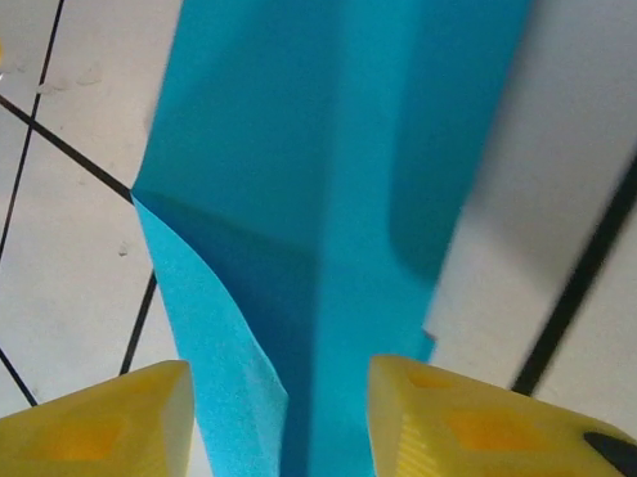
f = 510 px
Is the paper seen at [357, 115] on the gripper's right or left side?
right

wrist view, how much up or down to line the jaws with the paper (centimeters)?
3.8 up

Distance of the paper from the lens (centimeters)? Number only.
11.3

